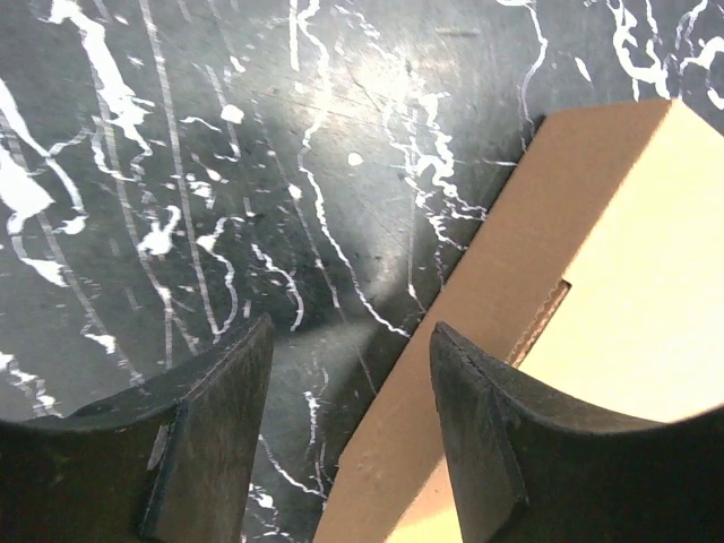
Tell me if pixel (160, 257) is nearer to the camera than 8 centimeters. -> No
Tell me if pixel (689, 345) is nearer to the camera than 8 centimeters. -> No
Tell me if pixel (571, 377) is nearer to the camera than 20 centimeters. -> Yes
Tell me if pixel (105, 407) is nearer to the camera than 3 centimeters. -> No
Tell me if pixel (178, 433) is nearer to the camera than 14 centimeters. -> Yes
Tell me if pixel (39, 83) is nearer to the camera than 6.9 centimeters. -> No
